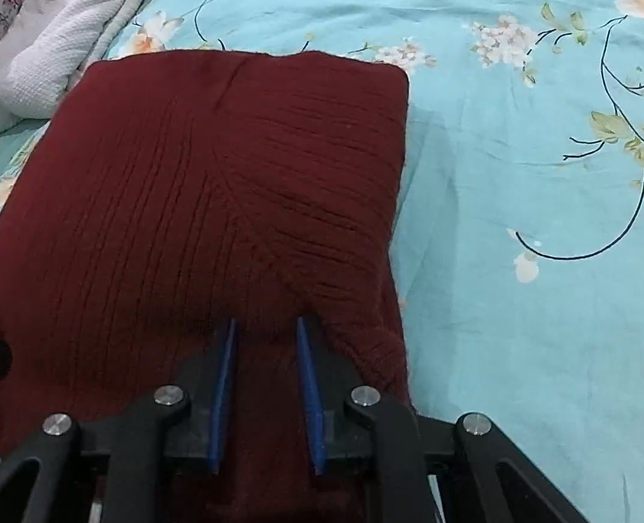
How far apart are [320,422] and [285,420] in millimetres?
32

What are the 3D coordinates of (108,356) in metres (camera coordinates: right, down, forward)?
(-0.074, 0.035, 0.112)

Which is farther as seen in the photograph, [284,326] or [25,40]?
[25,40]

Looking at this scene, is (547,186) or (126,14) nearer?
(547,186)

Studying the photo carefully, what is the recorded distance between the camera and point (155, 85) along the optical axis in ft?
0.555

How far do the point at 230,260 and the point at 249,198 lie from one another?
2.4 cm

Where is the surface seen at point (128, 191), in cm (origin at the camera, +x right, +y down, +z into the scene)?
(-7.9, -2.8, 13.4)

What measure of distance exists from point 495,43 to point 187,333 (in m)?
0.285

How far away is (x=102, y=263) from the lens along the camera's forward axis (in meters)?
0.122

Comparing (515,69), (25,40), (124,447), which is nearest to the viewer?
(124,447)

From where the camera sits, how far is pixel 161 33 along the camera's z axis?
347 millimetres

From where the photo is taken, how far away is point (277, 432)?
10.0cm

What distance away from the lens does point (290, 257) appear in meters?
0.120

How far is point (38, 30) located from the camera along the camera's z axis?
0.387m

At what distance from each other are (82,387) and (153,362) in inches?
1.33

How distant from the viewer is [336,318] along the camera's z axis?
0.113m

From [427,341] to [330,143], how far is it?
8.8 centimetres

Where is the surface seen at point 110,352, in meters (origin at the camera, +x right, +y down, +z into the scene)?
(-0.073, 0.034, 0.112)

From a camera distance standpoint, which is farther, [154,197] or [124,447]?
[154,197]

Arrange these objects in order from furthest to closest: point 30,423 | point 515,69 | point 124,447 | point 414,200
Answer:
point 515,69
point 414,200
point 30,423
point 124,447

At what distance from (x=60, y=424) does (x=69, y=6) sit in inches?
22.88

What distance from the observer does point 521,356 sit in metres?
0.128

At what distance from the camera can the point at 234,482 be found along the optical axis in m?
0.092
